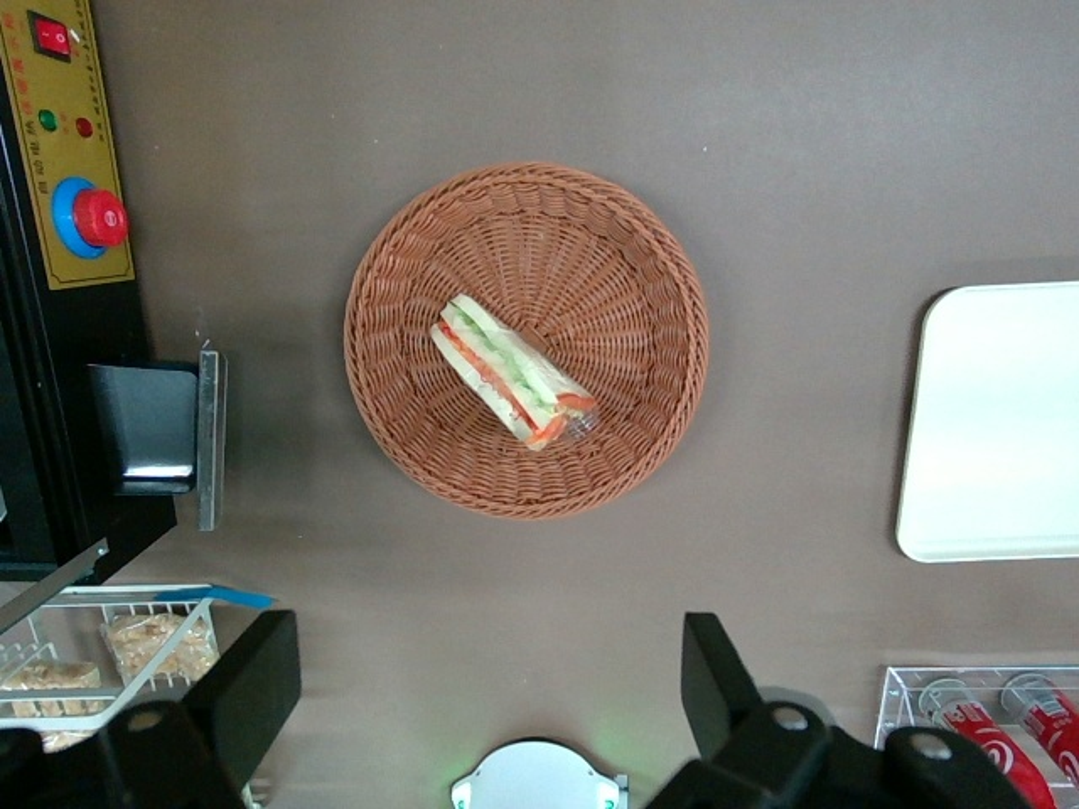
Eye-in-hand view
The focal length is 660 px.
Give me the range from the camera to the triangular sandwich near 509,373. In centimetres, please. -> 48.9 cm
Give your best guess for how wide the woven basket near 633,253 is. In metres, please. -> 0.291 m
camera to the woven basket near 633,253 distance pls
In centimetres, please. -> 52.8 cm
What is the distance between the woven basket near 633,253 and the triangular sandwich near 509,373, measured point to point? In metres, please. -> 0.144 m
